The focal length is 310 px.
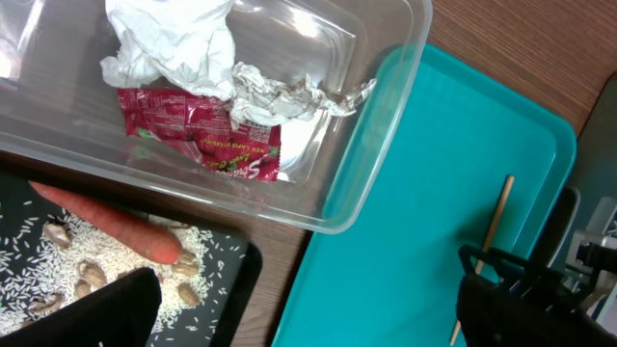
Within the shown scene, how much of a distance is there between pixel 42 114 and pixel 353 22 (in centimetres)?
28.1

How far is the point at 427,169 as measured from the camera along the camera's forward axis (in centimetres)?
36.2

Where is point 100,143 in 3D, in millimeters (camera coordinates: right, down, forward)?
(-179, -27, 267)

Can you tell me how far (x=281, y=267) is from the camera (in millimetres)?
341

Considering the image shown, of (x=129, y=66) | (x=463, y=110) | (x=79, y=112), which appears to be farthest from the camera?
(x=463, y=110)

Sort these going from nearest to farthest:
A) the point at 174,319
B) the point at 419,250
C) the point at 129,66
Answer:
the point at 129,66
the point at 174,319
the point at 419,250

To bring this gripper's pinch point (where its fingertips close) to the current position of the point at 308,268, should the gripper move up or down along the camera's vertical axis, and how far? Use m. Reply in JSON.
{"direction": "down", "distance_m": 0.070}

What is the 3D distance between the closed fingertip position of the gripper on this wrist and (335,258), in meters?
0.266

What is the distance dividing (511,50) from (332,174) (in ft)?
0.852

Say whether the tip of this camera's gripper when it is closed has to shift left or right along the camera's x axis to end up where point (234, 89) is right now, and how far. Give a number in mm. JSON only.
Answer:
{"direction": "left", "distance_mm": 60}

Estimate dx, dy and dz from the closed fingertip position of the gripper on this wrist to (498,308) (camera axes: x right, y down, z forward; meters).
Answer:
(0.047, -0.001, -0.020)

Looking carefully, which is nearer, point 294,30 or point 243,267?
point 294,30

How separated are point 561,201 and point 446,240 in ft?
0.553

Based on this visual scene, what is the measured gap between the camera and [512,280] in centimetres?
30.7

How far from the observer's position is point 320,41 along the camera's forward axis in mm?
298

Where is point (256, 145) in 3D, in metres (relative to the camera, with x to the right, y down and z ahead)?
(-0.045, -0.025, 0.270)

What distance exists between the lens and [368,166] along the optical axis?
0.233m

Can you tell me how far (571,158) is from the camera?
398mm

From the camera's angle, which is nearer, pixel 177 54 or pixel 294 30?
pixel 177 54

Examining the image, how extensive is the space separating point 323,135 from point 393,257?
0.566ft

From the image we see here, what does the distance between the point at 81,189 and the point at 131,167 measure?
50 millimetres

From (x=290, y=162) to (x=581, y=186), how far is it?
37.5cm

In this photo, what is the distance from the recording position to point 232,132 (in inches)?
10.59

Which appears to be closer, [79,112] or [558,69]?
[79,112]

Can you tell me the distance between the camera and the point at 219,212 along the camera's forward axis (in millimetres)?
311

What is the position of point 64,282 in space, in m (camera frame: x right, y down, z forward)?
(-0.222, 0.098, 0.280)

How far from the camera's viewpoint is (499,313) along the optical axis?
7.5 centimetres
